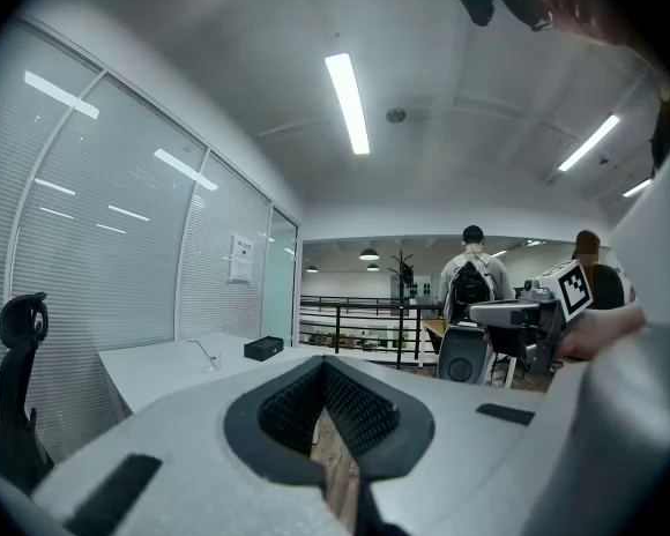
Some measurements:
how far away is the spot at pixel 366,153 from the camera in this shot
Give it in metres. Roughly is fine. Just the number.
1.91
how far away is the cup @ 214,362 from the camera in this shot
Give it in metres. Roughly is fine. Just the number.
0.69
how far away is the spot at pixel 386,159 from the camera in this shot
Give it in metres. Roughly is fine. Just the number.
2.60
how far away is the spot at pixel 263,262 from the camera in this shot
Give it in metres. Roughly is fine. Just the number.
2.09
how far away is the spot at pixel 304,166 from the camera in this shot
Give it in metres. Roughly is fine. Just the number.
2.88
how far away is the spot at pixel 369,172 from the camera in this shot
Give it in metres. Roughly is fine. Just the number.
2.98
